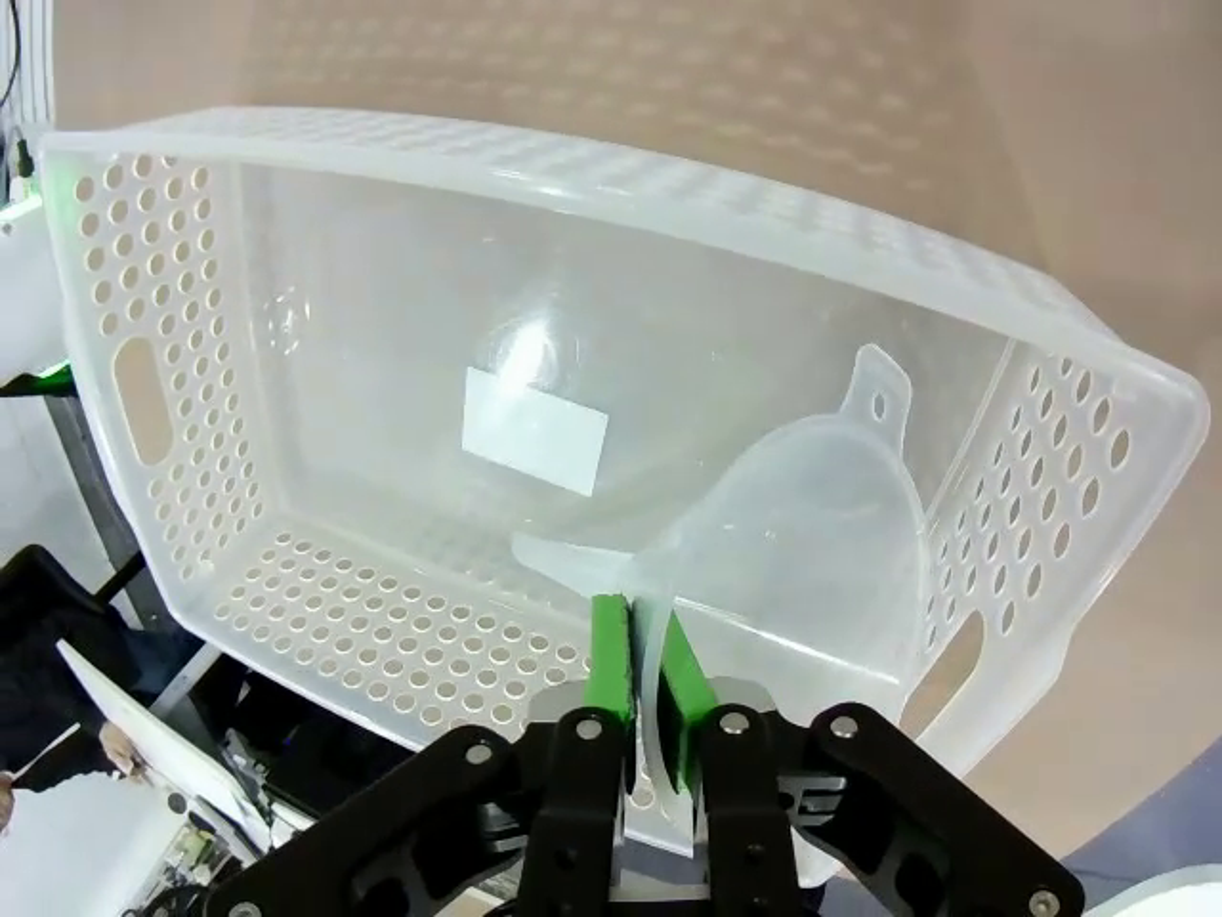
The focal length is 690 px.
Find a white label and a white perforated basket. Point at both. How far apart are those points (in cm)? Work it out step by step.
White label: at (537, 426), depth ≈ 23.2 cm
White perforated basket: at (155, 344), depth ≈ 19.5 cm
Gap across the image ≈ 13.2 cm
Depth gap = 23.2 - 19.5 = 3.7 cm
Distance = √(gap across the image² + depth gap²) = √(13.2² + 3.7²) = 13.7 cm
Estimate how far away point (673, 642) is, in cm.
13.3
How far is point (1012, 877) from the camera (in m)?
0.068
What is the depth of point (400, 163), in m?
0.110
